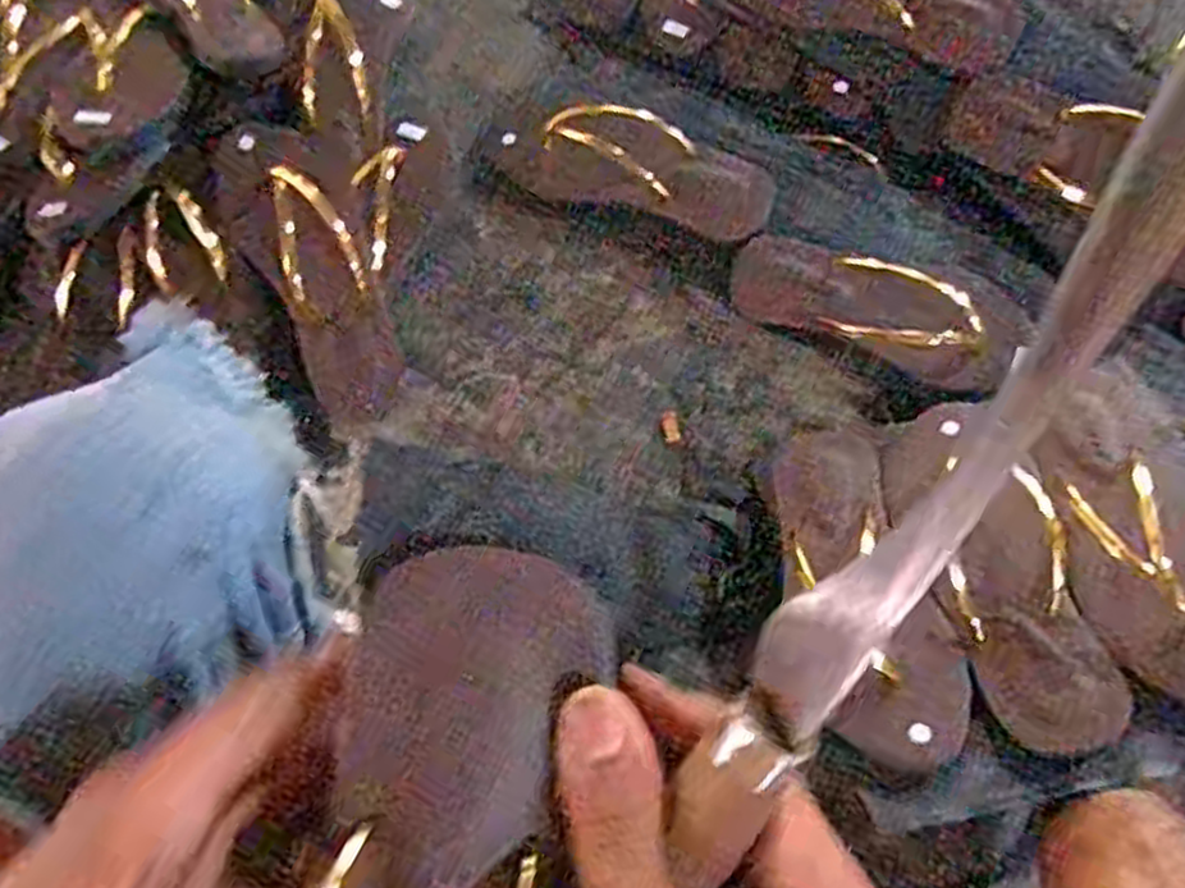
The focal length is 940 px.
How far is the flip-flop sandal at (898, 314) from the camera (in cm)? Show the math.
Edges: (737, 250), (1013, 354)
True span ≈ 23.2 cm
Span in the image = √((1013 - 737)² + (354 - 250)²) = 295 px
Depth = focal length × true span / span in the image = 940 × 23.2 / 295 = 73.9 cm
